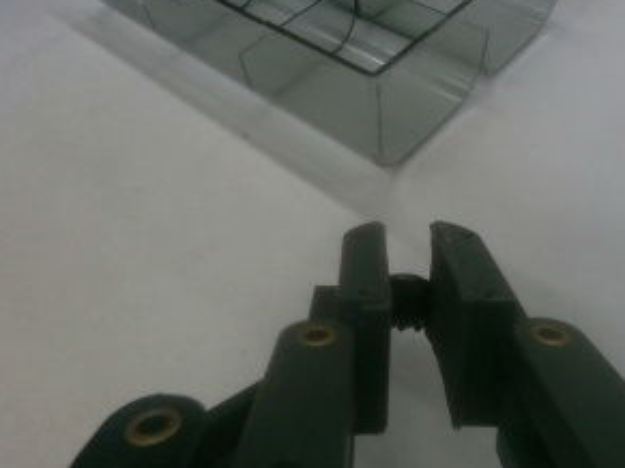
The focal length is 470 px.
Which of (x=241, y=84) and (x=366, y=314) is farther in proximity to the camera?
(x=241, y=84)

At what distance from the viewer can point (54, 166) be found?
0.184m

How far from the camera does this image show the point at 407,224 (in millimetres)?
148

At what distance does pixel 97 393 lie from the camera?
0.133 m

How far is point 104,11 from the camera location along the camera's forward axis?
24.1 centimetres

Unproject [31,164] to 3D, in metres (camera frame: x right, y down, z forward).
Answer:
(-0.104, -0.026, 0.186)

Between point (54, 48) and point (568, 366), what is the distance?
9.82 inches

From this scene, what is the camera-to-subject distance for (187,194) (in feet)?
0.550

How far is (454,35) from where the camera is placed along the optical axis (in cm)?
13.8

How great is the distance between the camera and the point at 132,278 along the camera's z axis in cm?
15.2

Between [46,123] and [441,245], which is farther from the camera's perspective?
[46,123]

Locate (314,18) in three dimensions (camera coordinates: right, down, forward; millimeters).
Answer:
(1, -97, 209)

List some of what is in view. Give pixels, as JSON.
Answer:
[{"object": "box", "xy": [342, 46]}]

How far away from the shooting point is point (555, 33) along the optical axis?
0.191 meters

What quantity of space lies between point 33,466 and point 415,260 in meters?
0.113

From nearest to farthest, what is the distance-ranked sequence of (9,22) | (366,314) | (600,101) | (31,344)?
(366,314)
(31,344)
(600,101)
(9,22)

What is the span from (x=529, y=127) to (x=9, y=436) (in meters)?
0.185

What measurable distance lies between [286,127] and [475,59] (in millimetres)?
74
